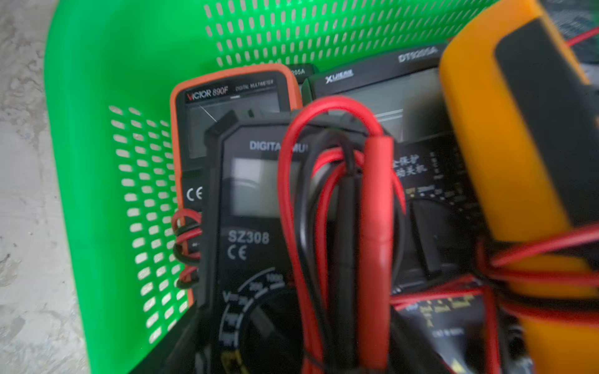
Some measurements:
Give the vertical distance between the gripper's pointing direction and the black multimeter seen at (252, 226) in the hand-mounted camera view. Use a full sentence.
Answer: According to the wrist camera, the black multimeter seen at (252, 226) sits relative to the claw's center line at 4.2 cm up.
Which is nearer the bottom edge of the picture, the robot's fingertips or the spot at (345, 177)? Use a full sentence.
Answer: The robot's fingertips are closer to the bottom edge than the spot at (345, 177).
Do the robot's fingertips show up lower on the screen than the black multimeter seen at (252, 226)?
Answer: Yes.
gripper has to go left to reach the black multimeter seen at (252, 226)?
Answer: yes
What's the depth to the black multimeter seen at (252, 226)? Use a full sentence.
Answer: The black multimeter seen at (252, 226) sits 7.3 cm from the camera.
